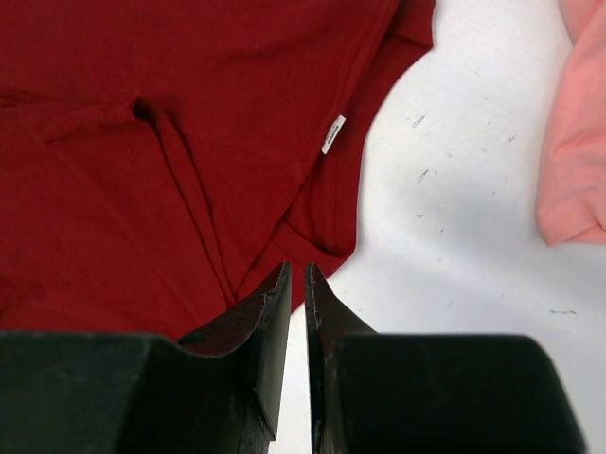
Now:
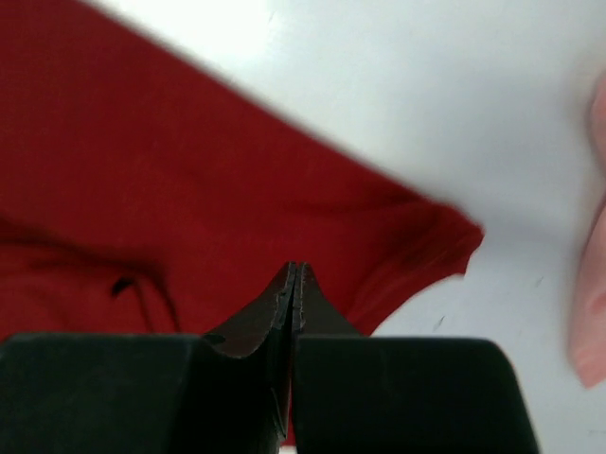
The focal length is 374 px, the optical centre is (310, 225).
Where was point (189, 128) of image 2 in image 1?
out of view
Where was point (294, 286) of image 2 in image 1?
on the gripper
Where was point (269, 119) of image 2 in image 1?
out of view
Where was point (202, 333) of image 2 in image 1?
on the gripper
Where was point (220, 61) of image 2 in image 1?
out of view
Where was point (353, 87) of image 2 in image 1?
out of view
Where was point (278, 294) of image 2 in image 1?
on the gripper
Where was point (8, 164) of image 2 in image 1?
out of view
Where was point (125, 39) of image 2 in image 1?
out of view
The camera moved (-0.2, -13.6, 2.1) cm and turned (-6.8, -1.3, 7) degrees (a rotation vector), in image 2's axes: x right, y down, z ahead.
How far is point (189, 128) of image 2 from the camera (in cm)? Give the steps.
In image 1: out of view, so can't triangulate
Depth by eye ≈ 18.6 cm
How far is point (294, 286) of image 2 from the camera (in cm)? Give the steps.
In image 1: it moves with the camera, so can't triangulate
Depth by eye ≈ 11.5 cm
